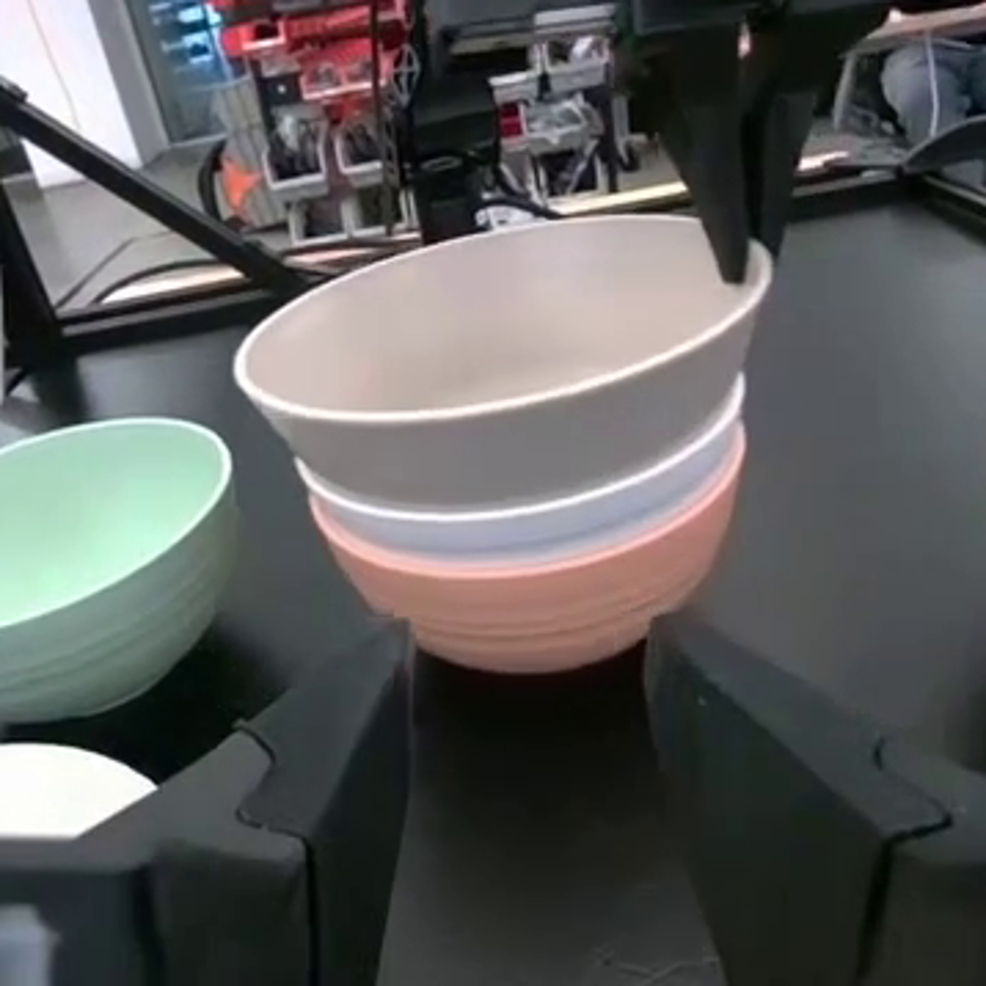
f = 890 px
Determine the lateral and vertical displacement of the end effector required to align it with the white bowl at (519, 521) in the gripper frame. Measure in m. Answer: The sideways and vertical offset from the gripper's axis to the white bowl at (519, 521) is 0.012 m right and 0.034 m down.
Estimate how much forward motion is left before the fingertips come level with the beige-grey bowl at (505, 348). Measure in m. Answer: 0.257 m along the approach axis.
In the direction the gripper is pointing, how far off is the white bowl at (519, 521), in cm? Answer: 12.4 cm or so.
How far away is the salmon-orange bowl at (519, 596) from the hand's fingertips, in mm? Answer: My estimate: 139 mm.
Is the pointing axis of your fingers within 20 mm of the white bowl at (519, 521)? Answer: No.
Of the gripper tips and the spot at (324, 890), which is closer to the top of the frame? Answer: The gripper tips are nearer the top of the frame than the spot at (324, 890).
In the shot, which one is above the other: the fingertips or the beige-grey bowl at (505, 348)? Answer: In the shot, the beige-grey bowl at (505, 348) is above the fingertips.
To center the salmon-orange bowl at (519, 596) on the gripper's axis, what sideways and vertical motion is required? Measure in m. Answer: Move the gripper 0.013 m right and 0.057 m down.
